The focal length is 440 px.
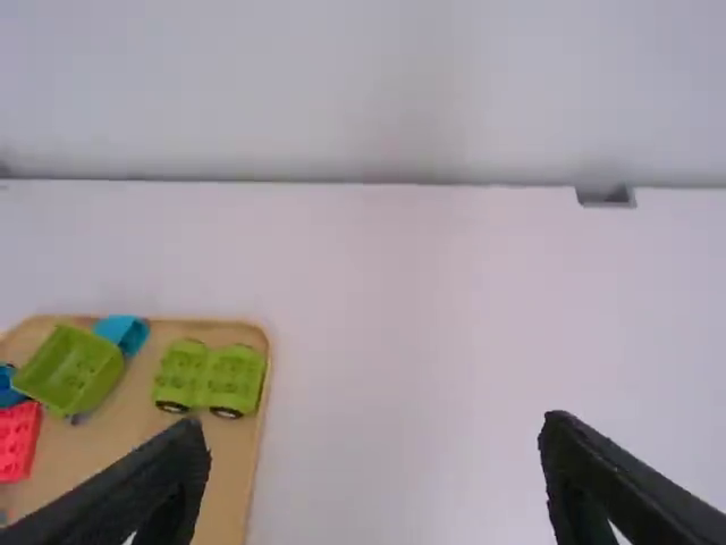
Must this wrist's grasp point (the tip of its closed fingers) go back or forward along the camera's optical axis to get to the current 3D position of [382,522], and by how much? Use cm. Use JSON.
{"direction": "forward", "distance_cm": 25.2}

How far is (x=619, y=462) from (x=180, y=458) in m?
0.08

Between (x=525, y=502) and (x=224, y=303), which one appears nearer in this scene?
(x=525, y=502)

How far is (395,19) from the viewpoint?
397 millimetres

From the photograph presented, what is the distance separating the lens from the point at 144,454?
0.240 ft

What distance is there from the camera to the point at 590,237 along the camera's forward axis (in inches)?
19.13

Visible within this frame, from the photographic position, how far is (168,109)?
0.49 meters

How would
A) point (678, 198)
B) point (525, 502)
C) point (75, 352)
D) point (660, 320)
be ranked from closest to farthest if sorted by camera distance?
1. point (525, 502)
2. point (75, 352)
3. point (660, 320)
4. point (678, 198)

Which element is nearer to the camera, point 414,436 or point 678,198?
point 414,436

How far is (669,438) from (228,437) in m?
0.38

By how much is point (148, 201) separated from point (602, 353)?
528 mm

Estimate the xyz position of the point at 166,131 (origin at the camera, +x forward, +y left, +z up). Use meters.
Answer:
(0.513, 0.241, 0.170)

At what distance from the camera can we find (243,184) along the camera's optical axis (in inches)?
21.36

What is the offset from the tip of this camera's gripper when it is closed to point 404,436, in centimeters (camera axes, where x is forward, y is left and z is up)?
(28.6, -2.7, -10.3)

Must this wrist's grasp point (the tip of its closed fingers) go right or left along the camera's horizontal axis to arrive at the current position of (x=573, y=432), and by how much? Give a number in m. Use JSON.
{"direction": "right", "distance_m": 0.037}

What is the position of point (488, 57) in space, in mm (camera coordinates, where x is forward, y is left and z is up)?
(423, -111, 211)

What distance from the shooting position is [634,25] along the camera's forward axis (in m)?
0.39

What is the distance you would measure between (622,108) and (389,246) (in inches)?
11.19

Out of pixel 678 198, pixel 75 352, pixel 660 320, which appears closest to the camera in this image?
pixel 75 352

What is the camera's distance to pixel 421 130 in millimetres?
497

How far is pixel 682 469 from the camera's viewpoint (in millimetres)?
360

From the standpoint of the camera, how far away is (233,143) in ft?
1.72

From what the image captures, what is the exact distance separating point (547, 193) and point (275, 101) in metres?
0.33

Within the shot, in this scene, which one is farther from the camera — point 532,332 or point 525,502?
point 532,332

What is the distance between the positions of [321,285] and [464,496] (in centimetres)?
23.7

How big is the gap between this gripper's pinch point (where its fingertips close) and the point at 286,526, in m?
0.31

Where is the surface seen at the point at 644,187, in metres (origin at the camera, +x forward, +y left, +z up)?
(0.523, -0.324, 0.106)
